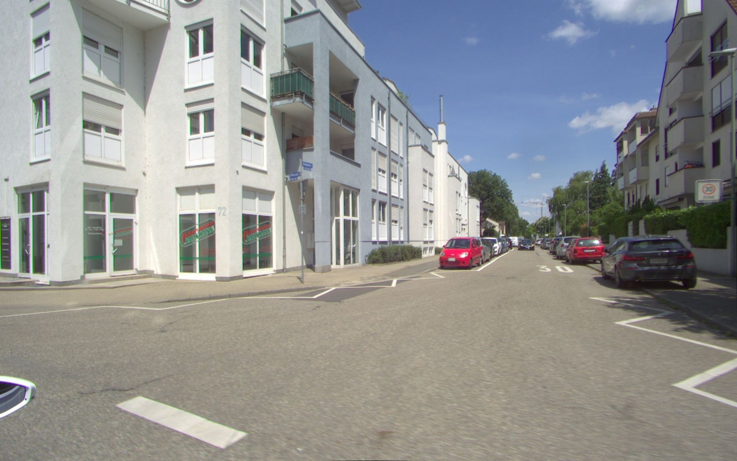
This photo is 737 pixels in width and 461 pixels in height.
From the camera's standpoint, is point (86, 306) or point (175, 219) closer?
point (86, 306)

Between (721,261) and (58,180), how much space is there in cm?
2261

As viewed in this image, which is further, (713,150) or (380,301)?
(713,150)

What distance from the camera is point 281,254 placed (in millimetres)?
16017

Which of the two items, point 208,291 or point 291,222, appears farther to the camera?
point 291,222

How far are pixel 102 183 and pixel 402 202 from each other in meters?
17.1

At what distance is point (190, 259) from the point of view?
46.3 feet

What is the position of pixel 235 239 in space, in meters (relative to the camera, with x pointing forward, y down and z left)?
(13.52, 0.06, 4.79)

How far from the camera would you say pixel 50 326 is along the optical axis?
699 centimetres

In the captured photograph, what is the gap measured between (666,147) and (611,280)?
1954 centimetres

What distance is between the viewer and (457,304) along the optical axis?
8.53 meters

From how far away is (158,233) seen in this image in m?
14.7

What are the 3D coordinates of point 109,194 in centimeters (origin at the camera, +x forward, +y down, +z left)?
(1370, -151, 944)

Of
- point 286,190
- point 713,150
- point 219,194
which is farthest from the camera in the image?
point 713,150

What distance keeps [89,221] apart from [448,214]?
31.6 m

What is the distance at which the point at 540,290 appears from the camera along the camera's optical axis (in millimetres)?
10940

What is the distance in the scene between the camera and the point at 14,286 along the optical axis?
40.3ft

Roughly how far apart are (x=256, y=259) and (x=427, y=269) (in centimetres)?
800

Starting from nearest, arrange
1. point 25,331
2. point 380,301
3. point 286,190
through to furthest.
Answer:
point 25,331 < point 380,301 < point 286,190

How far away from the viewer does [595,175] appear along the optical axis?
63601 millimetres

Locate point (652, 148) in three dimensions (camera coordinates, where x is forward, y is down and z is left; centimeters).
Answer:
(3284, -742, -2467)

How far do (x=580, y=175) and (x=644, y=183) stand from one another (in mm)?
40519

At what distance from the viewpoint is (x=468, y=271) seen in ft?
55.3
